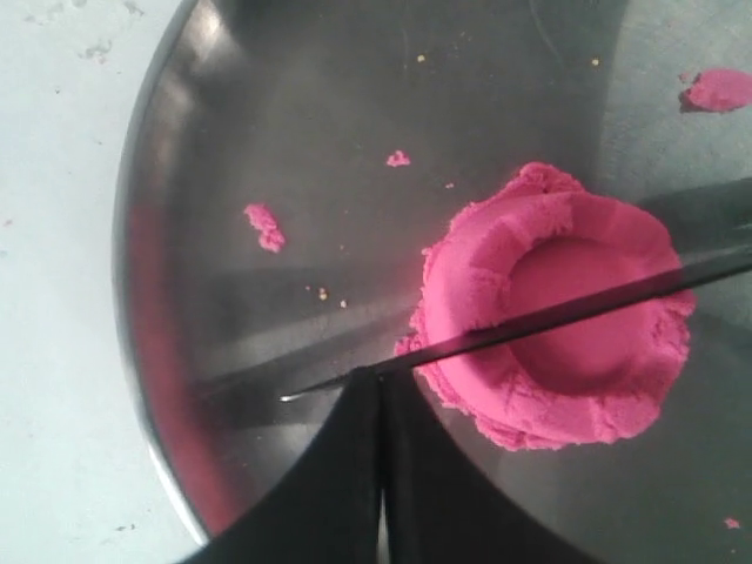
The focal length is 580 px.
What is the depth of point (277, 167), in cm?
16.5
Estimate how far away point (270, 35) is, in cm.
16.4
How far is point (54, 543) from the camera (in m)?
0.153
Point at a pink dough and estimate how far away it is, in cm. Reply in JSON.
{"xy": [719, 88], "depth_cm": 18.1}
